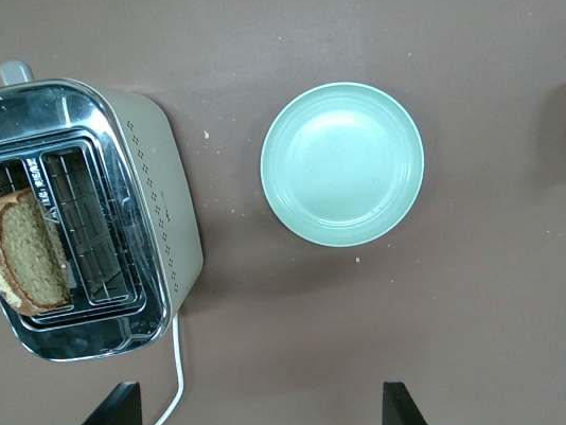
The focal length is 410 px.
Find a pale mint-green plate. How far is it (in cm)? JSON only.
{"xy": [341, 162], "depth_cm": 51.7}
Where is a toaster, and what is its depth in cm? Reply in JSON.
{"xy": [93, 151], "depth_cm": 33.8}
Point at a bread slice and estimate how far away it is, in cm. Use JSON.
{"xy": [21, 247], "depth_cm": 34.0}
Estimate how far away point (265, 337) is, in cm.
58.5
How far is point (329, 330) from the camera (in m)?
0.583
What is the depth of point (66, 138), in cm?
33.4
